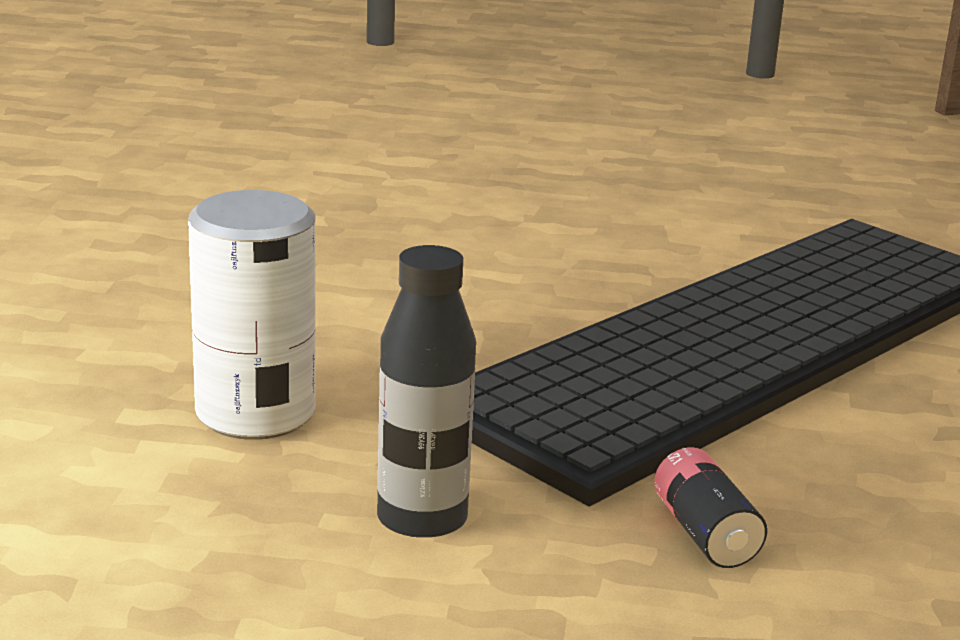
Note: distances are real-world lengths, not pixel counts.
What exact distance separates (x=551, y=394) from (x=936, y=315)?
0.29 m

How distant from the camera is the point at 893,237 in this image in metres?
1.12

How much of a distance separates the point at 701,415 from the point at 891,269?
10.41 inches

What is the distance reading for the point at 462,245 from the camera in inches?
43.85

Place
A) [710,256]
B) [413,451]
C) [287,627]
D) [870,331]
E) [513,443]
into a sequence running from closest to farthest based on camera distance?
[287,627], [413,451], [513,443], [870,331], [710,256]

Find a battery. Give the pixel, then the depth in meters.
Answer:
[710, 508], 0.753 meters

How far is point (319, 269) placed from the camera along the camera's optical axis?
1064 mm

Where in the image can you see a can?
(253, 312)

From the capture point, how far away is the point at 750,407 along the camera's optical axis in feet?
2.90

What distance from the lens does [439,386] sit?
2.419ft

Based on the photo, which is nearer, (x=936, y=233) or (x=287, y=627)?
(x=287, y=627)

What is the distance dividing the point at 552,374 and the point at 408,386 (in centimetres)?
17.9

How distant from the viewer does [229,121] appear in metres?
1.34

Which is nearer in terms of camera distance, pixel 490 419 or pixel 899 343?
pixel 490 419

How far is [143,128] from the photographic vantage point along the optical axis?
1314mm

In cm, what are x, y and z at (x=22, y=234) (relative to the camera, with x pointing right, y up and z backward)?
(-31.8, 5.9, -109.6)

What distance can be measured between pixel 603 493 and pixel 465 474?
80 millimetres

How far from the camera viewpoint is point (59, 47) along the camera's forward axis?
152.1cm

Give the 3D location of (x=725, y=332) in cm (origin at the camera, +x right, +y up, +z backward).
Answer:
(15.1, -0.8, -96.8)
